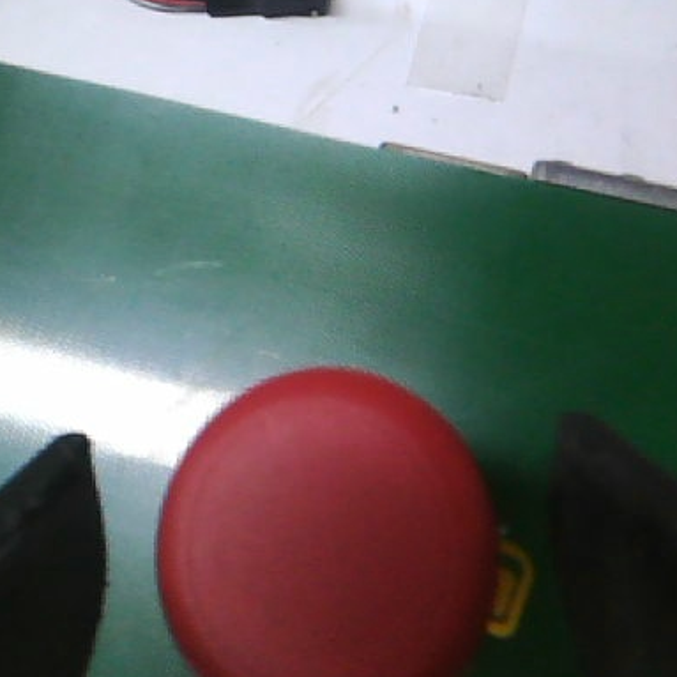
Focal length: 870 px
How much space is there between your fingertips and the dark red-capped push button located at (327, 540)? -> Approximately 1.7 cm.
